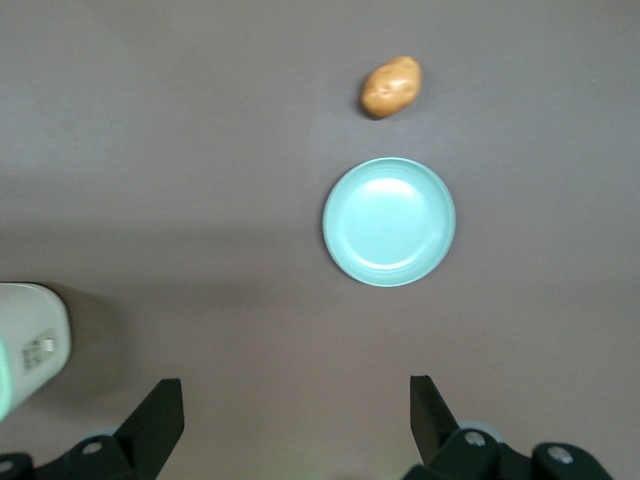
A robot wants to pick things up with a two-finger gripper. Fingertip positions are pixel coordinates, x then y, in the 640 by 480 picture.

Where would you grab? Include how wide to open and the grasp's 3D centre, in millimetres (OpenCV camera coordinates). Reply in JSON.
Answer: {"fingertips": [[375, 62], [404, 116]], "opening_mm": 84, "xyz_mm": [92, -211, 537]}

